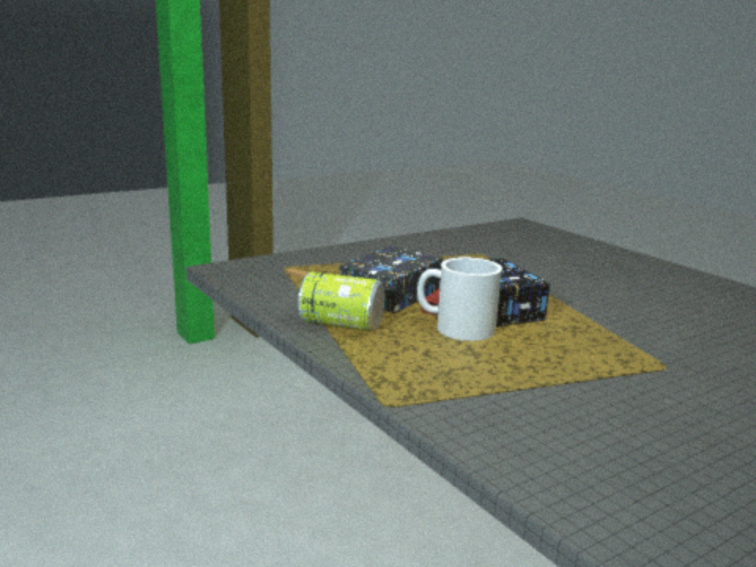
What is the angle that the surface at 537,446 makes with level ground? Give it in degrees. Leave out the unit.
0
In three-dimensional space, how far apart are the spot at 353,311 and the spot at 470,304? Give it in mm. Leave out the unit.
162
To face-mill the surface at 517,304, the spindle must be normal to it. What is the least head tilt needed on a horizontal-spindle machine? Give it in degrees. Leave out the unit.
0
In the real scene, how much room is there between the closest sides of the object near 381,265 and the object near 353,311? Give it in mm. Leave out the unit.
37
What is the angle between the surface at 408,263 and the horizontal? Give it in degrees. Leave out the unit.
2
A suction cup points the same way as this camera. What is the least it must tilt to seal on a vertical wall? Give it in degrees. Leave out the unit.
19
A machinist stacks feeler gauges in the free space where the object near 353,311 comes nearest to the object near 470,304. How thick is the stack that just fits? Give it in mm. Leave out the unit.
49
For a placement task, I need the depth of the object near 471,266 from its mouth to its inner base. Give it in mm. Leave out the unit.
89
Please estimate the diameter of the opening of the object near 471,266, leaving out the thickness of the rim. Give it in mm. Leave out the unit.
75
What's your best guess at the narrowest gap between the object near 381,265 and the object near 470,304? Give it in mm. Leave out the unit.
41
